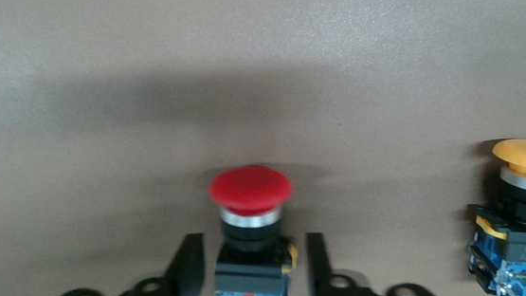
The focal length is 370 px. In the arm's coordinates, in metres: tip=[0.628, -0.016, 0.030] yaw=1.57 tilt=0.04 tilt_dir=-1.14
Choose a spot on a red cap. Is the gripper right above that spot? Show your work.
Red cap: at (251, 190)
Going straight down, the gripper lands at: (254, 250)
Error right in the picture ≈ 0.000 m
Error up in the picture ≈ 0.027 m
Picture right, in the arm's axes = (cos(yaw), sin(yaw)) = (cos(1.57), sin(1.57)) = (0.001, 1.000)
Picture up, in the arm's axes = (-sin(yaw), cos(yaw)) = (-1.000, 0.001)
Move = error right × picture right + error up × picture up = 0.000 × (0.001, 1.000) + 0.027 × (-1.000, 0.001) = (-0.027, 0.000) m
New position = tip + move = (0.628, -0.016) + (-0.027, 0.000) = (0.601, -0.016) m
Distance to move = √((-0.027)² + 0.000²) = 0.027 m
Lined up (within 0.02 m)? 0.027 ≥ 0.02, so no
